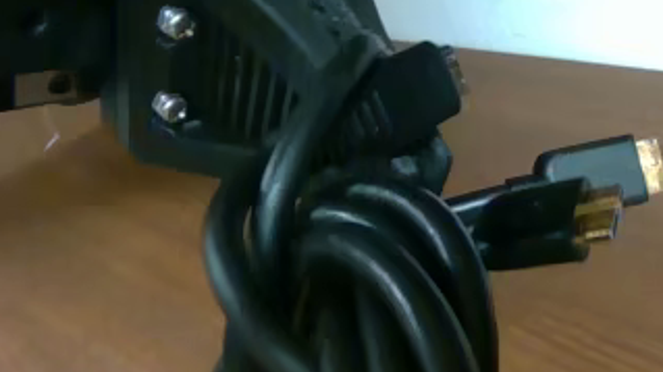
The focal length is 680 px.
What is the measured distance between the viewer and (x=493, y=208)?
119 millimetres

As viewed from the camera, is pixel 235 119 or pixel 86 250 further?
pixel 86 250

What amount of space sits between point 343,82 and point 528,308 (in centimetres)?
42.6

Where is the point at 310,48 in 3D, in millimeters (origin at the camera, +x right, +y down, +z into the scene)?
(-4, -26, 132)

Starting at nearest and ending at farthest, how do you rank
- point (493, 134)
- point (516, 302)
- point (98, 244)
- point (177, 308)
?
point (516, 302), point (177, 308), point (493, 134), point (98, 244)

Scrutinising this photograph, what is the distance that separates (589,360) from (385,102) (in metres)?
0.385

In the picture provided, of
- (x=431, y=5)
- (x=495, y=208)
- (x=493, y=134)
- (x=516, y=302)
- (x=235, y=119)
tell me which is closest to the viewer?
(x=495, y=208)

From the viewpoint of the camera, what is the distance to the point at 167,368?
0.573 m

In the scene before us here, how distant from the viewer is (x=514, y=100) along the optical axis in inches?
30.18

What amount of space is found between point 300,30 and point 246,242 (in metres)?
0.054

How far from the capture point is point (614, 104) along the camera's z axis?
0.701 meters

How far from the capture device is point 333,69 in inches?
4.76

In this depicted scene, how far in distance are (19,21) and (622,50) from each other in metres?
0.740

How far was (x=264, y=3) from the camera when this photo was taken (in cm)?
13.4

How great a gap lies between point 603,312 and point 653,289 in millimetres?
44

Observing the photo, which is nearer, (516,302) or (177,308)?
(516,302)

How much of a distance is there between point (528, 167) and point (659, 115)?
0.153m

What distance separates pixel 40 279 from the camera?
74.4cm

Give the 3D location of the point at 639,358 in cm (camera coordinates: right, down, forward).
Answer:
(20.8, 11.8, 43.2)

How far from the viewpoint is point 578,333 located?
18.39 inches

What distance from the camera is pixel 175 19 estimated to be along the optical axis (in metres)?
0.146

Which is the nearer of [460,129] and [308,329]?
[308,329]

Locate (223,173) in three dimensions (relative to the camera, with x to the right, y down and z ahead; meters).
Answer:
(-0.024, -0.003, 0.162)
